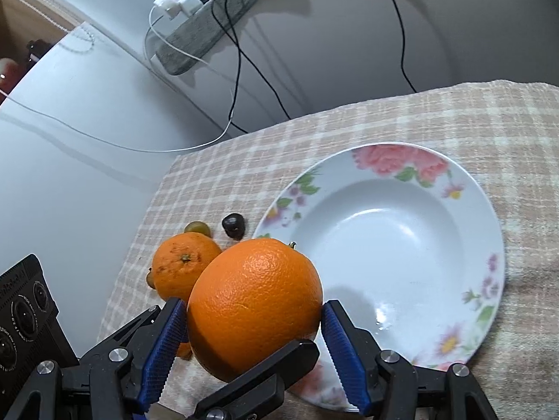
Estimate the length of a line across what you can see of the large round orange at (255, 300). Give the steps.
Actual size ≈ 6.5 cm
Edge pixels: (189, 335), (315, 270)
Apparent size = √((315 - 189)² + (335 - 270)²) = 142 px
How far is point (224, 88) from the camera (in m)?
0.50
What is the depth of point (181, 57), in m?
0.42
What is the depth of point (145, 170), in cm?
50.8
